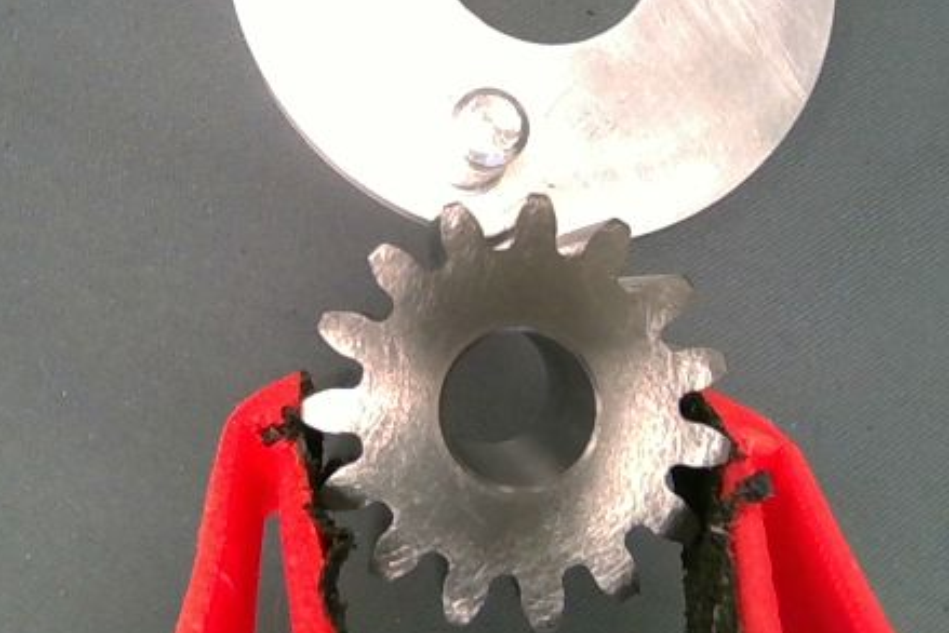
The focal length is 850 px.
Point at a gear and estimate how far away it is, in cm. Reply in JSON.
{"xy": [552, 521], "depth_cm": 8.0}
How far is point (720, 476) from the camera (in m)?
0.08
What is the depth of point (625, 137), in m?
0.17
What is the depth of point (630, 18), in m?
0.18
